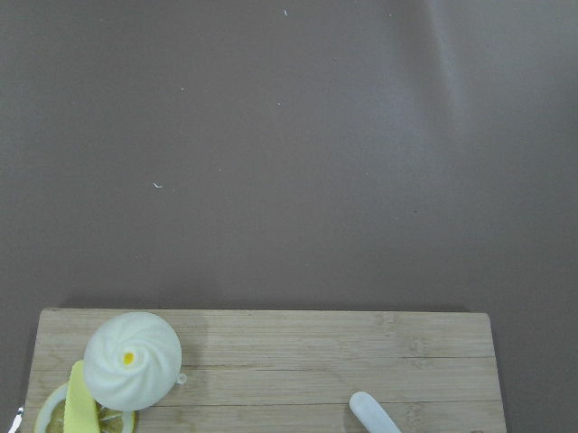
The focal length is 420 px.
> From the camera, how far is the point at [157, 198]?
roughly 0.329 meters
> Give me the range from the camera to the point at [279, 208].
roughly 0.341 meters
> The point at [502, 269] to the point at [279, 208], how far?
roughly 0.195 meters
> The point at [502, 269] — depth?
roughly 0.354 meters
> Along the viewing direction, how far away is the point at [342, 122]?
roughly 0.377 meters
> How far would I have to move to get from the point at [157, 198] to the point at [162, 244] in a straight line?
roughly 0.038 meters
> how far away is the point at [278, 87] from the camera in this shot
roughly 0.378 meters
